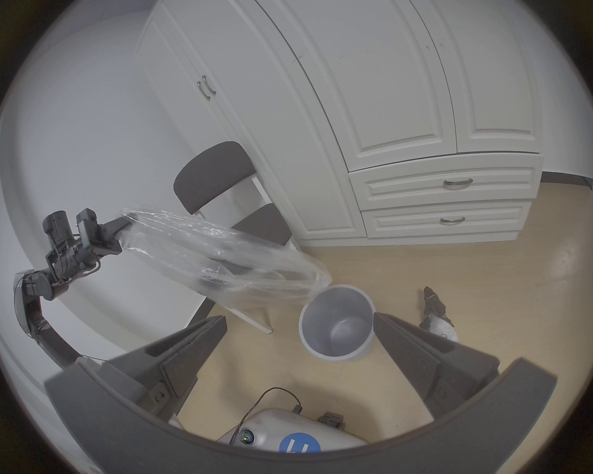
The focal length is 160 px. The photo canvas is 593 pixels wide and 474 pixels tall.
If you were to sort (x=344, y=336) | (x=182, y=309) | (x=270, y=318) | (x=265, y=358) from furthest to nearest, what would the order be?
(x=182, y=309)
(x=270, y=318)
(x=265, y=358)
(x=344, y=336)

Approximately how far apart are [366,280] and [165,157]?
4.360 ft

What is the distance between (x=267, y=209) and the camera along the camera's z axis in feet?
2.317

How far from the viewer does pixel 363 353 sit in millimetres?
388

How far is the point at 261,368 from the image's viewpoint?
23.52 inches

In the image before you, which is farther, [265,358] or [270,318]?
[270,318]

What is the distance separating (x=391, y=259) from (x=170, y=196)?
1340 mm

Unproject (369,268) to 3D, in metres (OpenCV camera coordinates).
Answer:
(0.360, 0.153, 0.744)

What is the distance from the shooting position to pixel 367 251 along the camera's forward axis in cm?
82.3

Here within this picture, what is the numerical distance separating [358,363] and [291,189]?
31.29 inches

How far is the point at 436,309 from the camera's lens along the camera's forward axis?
15.54 inches

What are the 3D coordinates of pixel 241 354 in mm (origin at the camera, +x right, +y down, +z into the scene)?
(-290, 611, 694)

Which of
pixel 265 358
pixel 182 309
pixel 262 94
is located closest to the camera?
pixel 262 94

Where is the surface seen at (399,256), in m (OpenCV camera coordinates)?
(0.507, 0.094, 0.700)

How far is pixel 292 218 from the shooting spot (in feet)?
2.999

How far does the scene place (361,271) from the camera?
0.755 m

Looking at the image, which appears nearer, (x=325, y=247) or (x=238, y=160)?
(x=238, y=160)

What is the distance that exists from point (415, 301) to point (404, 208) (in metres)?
0.378

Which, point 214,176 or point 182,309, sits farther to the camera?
point 182,309

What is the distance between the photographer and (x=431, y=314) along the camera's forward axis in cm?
41.1

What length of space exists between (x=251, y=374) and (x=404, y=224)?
0.988 metres

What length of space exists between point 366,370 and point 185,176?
3.530ft

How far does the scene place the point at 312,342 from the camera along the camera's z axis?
0.438m
